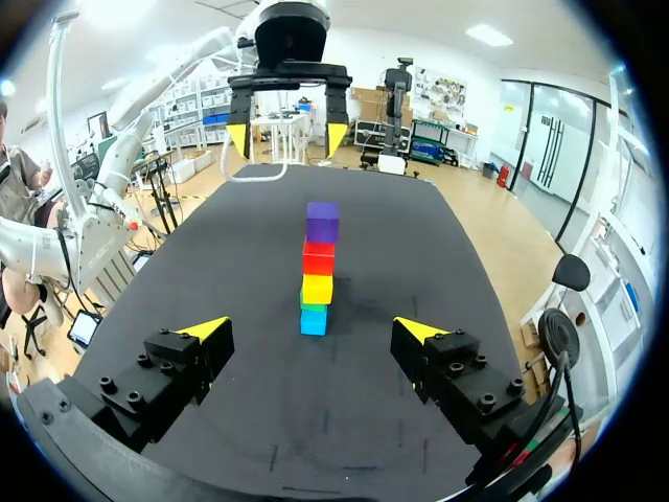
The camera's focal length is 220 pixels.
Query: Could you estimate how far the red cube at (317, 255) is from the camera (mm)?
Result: 213
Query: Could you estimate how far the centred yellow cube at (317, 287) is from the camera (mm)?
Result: 226
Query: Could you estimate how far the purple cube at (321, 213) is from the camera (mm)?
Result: 213
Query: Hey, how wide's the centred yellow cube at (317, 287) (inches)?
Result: 1.2
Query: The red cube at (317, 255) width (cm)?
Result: 2.9
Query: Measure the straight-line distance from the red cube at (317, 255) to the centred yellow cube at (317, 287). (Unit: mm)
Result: 36
